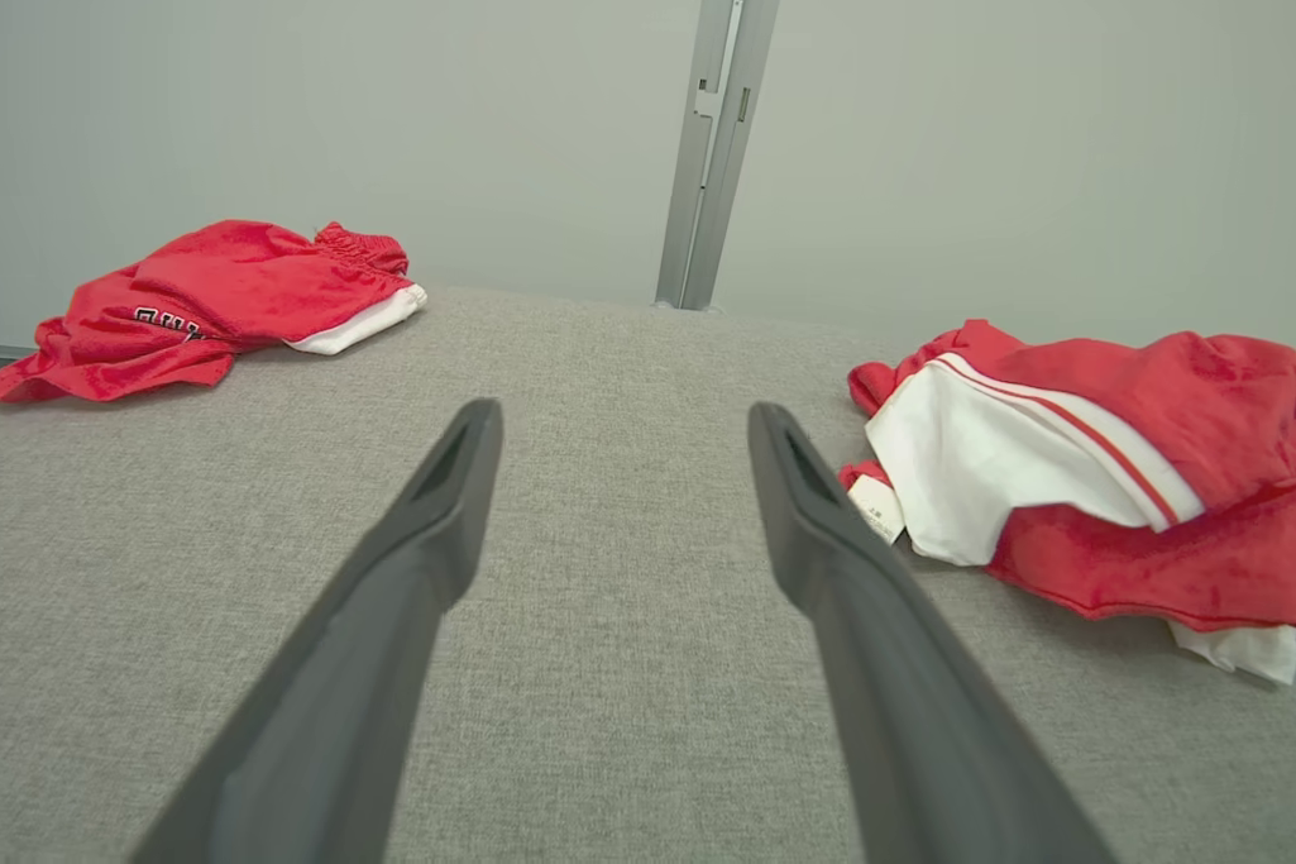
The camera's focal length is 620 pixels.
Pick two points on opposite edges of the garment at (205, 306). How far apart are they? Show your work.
True span: about 23.4 cm
Edge pixels: (40, 349), (404, 255)
Apparent span = sqrt((404 - 40)^2 + (349 - 255)^2) = 376 px
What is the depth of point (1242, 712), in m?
0.22
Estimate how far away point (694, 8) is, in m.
0.63
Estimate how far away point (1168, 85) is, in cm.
65.6
